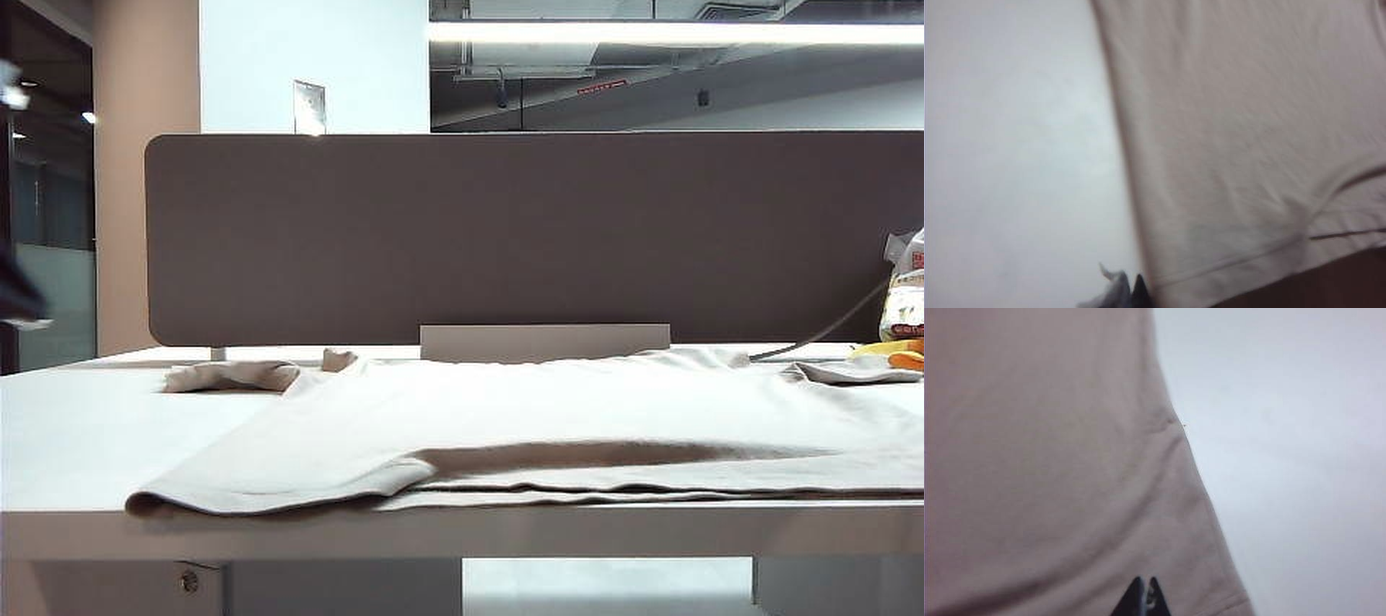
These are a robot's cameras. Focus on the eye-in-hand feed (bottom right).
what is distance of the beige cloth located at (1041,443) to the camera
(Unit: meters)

The beige cloth located at (1041,443) sits about 0.32 m away.

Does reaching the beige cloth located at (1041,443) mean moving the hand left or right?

Left, that's it.

